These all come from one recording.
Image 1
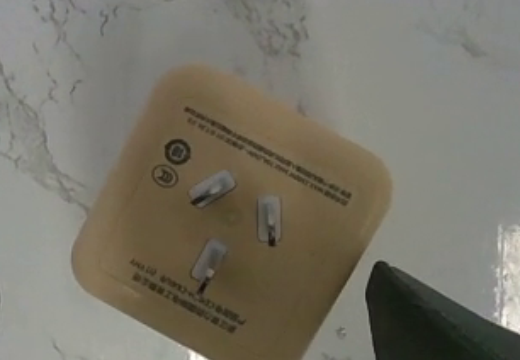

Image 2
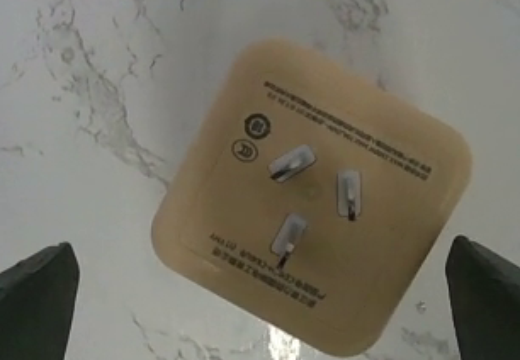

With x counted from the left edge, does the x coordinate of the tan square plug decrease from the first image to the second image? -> no
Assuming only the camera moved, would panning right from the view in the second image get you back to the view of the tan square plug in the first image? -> yes
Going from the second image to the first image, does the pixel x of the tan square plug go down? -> yes
